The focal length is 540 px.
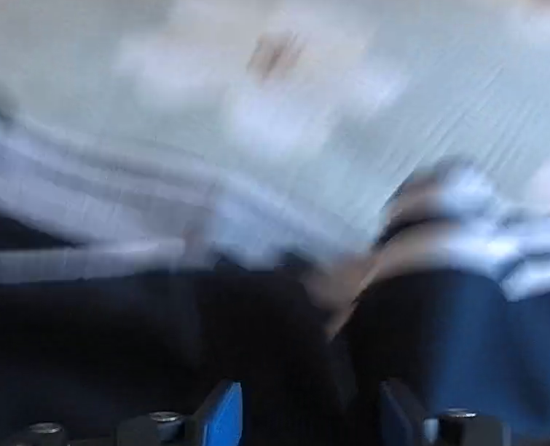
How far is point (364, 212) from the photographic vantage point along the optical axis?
11.17 inches

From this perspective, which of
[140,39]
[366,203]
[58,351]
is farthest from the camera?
[140,39]

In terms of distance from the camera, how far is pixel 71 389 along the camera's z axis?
6.58 inches

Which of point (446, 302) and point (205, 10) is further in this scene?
point (205, 10)

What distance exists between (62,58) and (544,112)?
1.205 ft

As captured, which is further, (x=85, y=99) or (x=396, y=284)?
(x=85, y=99)

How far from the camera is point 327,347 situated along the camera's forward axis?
16.2 cm

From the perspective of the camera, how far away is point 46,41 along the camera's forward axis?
349mm

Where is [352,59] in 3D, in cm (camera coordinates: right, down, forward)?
(5.6, -12.2, 38.7)

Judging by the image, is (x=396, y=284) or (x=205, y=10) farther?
(x=205, y=10)

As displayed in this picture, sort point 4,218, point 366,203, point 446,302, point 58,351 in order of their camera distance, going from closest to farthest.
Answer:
1. point 446,302
2. point 58,351
3. point 4,218
4. point 366,203

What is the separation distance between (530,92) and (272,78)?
0.226 meters

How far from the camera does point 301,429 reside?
0.151m

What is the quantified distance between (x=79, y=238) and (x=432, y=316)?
0.156 m

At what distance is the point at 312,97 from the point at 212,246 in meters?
0.153

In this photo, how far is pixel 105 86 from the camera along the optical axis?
0.323 meters

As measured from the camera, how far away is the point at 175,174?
26.9 cm

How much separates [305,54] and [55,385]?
11.50 inches

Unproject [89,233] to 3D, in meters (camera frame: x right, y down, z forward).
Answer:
(-0.083, 0.004, 0.233)

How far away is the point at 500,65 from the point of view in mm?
434

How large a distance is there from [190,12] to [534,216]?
292 millimetres

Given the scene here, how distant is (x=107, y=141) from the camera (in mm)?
284

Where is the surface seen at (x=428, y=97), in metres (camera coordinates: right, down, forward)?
(0.109, -0.092, 0.373)
